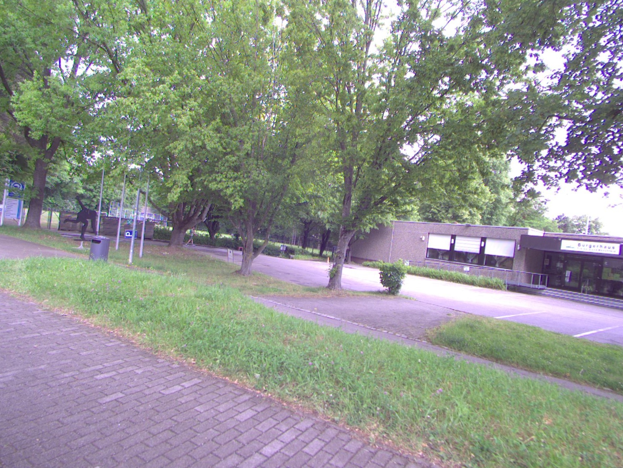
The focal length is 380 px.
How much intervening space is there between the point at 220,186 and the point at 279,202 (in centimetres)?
385

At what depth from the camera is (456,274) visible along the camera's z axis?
28467 millimetres

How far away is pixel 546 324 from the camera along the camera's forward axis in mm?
14036

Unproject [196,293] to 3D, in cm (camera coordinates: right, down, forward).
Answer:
(-206, 102, 686)

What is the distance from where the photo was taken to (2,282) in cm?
633

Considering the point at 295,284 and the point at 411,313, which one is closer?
the point at 411,313

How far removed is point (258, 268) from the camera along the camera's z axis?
22.1 m

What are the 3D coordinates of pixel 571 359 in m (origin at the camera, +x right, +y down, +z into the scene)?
(6.17, 2.85, 9.03)

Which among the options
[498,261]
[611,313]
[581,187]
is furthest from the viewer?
[498,261]

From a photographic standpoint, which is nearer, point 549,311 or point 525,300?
point 549,311

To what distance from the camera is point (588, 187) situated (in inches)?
330

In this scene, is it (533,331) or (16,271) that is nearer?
(16,271)

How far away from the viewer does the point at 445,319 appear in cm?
1224

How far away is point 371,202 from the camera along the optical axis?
1414cm

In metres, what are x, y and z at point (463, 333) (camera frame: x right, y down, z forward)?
(4.15, 2.60, 10.37)

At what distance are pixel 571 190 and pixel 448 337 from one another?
431 cm

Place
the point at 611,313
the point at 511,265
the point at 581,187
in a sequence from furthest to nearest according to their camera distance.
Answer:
1. the point at 511,265
2. the point at 611,313
3. the point at 581,187

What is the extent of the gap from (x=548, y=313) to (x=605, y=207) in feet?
31.4

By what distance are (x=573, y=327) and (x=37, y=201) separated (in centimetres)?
2824

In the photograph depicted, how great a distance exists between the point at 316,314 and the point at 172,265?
9.27 m

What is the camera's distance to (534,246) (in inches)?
1023

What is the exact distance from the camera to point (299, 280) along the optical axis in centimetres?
1915

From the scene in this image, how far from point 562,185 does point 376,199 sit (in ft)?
19.2
